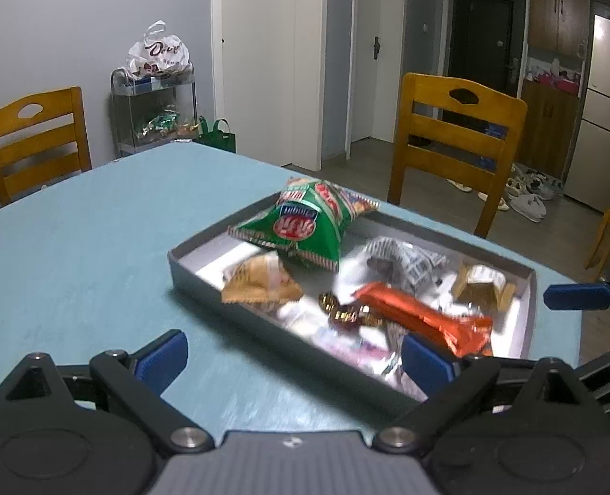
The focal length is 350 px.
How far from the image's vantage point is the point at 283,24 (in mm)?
1967

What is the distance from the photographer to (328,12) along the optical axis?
201.4cm

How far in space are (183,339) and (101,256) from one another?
0.910 feet

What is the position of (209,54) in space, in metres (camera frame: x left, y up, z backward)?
(0.482, 0.991, -1.553)

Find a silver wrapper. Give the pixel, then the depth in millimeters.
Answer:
(404, 260), 304 millimeters

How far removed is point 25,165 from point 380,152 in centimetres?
279.1

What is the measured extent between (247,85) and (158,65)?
0.881m

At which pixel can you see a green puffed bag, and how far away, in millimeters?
[309, 222], 313 millimeters

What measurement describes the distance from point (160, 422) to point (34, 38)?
60.55 inches

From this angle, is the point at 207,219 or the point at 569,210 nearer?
the point at 207,219

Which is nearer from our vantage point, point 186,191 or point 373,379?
point 373,379

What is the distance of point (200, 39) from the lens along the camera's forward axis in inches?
57.80

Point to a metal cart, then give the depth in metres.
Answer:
[155, 108], 1.363 metres

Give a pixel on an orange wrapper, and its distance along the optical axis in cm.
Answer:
(422, 315), 25.0 cm

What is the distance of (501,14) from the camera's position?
2.719 metres

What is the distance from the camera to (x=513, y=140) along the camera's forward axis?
886 millimetres

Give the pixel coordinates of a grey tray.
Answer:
[209,287]

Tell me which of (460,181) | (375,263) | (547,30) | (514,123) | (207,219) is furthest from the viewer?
(547,30)

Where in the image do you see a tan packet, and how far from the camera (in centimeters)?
(259, 282), 26.0 centimeters

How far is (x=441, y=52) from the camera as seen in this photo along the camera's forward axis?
3356 mm

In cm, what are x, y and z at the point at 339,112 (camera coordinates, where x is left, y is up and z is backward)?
(-27.2, 104.8, -258.6)

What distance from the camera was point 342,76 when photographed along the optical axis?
7.990 feet

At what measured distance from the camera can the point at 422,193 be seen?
94.20 inches
